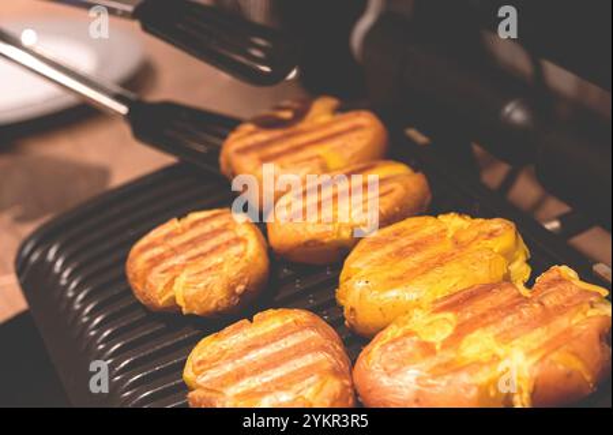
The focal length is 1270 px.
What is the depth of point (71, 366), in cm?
48.9
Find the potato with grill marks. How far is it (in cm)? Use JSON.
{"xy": [425, 266], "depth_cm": 45.9}
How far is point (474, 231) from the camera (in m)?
0.470
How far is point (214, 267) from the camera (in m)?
0.481
